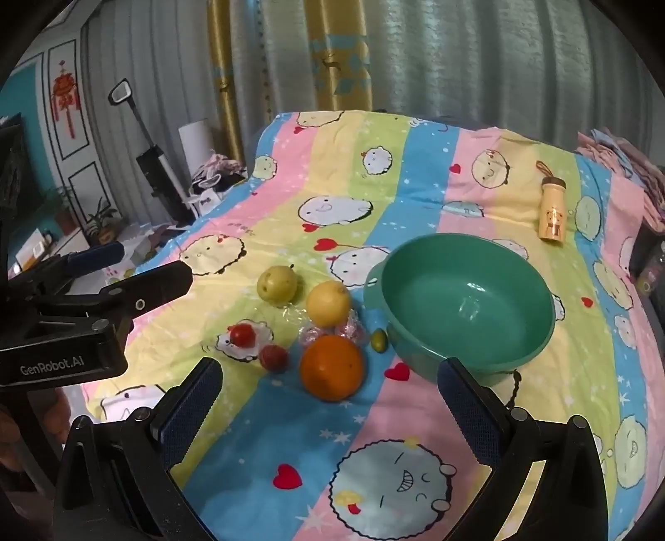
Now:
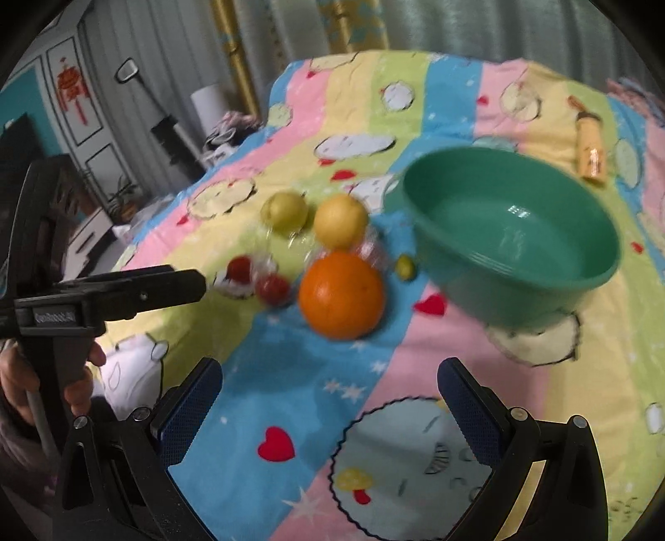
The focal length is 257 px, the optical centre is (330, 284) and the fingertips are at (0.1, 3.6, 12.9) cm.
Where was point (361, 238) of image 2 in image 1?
[346, 320]
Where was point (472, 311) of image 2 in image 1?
[428, 378]
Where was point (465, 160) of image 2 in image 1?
[433, 247]
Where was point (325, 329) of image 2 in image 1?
[321, 394]
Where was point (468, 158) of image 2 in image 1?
[436, 246]
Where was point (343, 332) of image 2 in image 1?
[334, 395]
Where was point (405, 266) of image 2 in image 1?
[378, 341]
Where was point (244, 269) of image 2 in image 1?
[246, 337]
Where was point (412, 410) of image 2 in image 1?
[385, 448]
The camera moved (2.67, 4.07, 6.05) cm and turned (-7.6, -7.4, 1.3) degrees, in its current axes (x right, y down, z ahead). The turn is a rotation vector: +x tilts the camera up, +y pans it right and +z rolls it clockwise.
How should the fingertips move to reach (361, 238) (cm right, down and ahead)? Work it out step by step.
Match in image 1: (346, 320)
Lens distortion: small
Without the rotation = (346, 320) rotated by (7.6, 7.4, -1.3) degrees = (380, 285)
Shift in y = 285 - 238 = 47 px
Pixels from centre = 285 - 284 = 1 px
Depth = (focal length * move down - pixels from centre * move ahead) / shift = (257 * 4.07 - 1 * 6.05) / 47 = (1045.99 - 6.05) / 47 = 1039.94 / 47 = 22.1 cm
Right of the camera ~ 2.8 cm
Down from the camera ~ -4.1 cm
Offset = (right, down, depth) - fingertips = (2.8, -4.1, 22.1) - (0.1, 3.6, 12.9) = (2.7, -7.7, 9.2) cm
If I closed now, would that point be between the fingertips? no
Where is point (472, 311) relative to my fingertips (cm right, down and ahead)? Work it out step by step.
Match in image 1: (428, 378)
Lens distortion: too large to triangulate
Depth ~ 15.9 cm
Right of the camera ~ 10.0 cm
Down from the camera ~ 1.9 cm
Offset = (right, down, depth) - fingertips = (10.0, 1.9, 15.9) - (0.1, 3.6, 12.9) = (9.9, -1.7, 3.0) cm
If I closed now, would that point be between the fingertips? no
